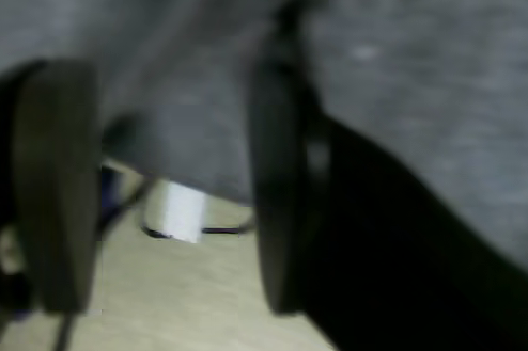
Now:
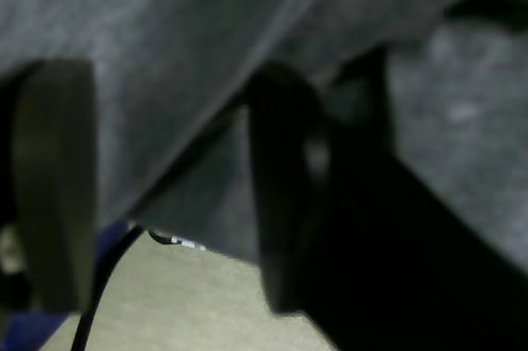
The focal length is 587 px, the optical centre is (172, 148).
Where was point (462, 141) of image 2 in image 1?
[366, 77]
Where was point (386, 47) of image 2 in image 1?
out of view
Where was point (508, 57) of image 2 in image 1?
[394, 7]
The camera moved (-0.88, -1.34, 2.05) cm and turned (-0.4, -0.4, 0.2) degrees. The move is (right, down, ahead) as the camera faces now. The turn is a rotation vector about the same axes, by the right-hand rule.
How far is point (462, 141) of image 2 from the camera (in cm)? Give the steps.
In image 1: (366, 77)
Lens distortion: small
Corrected for the turn = (366, 77) rotated by (0.4, 0.4, -0.2) degrees = (370, 72)
Shift in x = 370 - 462 = -92 px
Pixels from centre = 370 - 172 = 198 px
Depth = (focal length * move right - pixels from centre * move ahead) / shift = (587 * (-0.88) - 198 * 2.05) / (-92) = (-516.56 - 405.9) / (-92) = -922.46 / (-92) = 10.0 cm
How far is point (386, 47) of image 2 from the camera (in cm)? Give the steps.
In image 1: out of view, so can't triangulate
Estimated depth: about 9.5 cm
